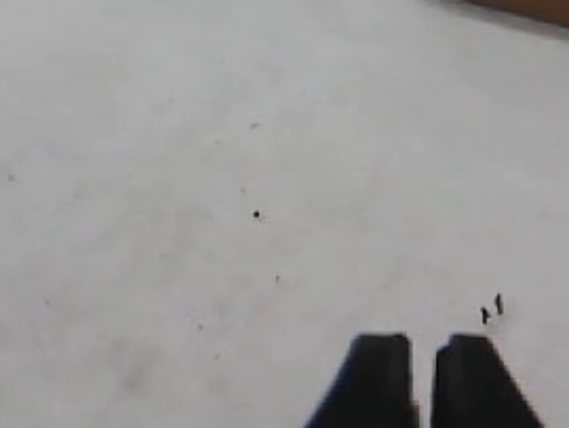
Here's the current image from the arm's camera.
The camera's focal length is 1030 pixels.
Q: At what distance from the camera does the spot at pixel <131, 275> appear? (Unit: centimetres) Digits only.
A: 29.0
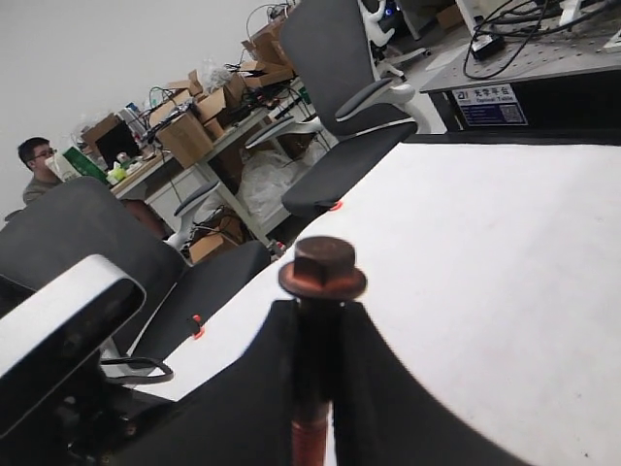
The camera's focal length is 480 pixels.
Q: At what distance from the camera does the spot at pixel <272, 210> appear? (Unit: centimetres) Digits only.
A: 264.2
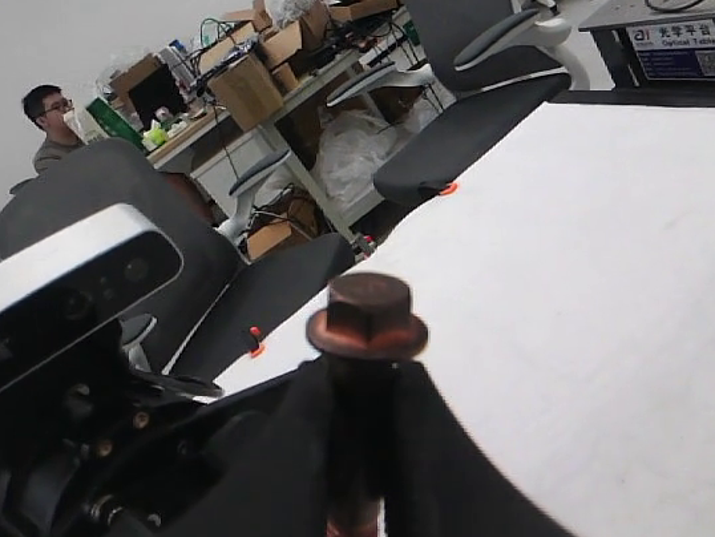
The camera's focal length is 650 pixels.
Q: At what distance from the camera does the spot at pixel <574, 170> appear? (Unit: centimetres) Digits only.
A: 62.7
